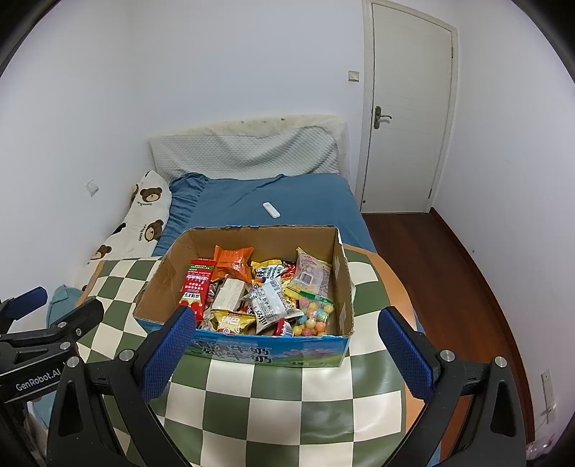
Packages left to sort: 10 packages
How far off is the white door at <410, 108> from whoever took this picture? around 1.42 metres
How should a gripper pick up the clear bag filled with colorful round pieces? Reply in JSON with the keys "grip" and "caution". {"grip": "pinch the gathered plastic or a loose edge of the bag with light force", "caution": "avoid squeezing hard, since the thin plastic could tear and spill the pieces"}
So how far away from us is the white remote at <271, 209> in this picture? around 1.39 metres
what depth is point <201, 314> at around 0.40 metres
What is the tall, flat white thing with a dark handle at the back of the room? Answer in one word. Door
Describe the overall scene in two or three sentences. An open cardboard box full of packaged items sits on a table with a green and white checkered cover. Behind it is a bed with blue bedding, and a closed door stands at the back right of a room with pale walls. Black robot arms or grippers with blue parts reach in from both sides.
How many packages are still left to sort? There are 10 packages left to sort.
